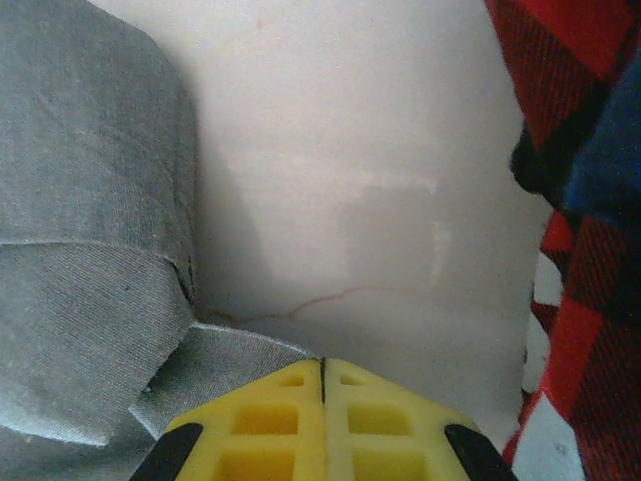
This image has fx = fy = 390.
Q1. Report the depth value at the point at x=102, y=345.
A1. It's 3.3 inches away.

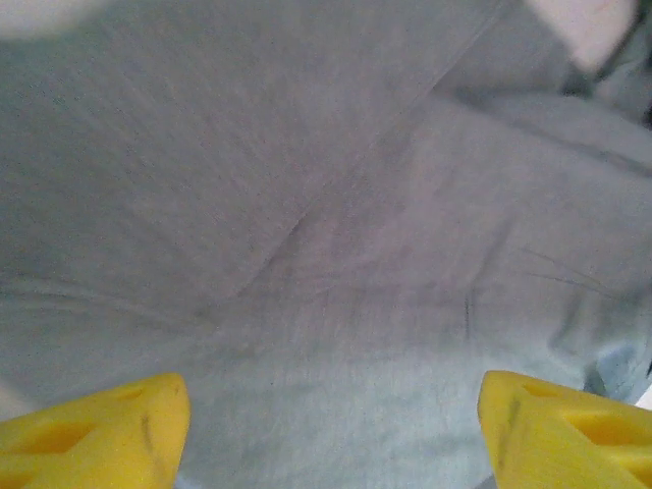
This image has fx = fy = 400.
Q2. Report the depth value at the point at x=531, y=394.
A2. It's 3.0 inches away.

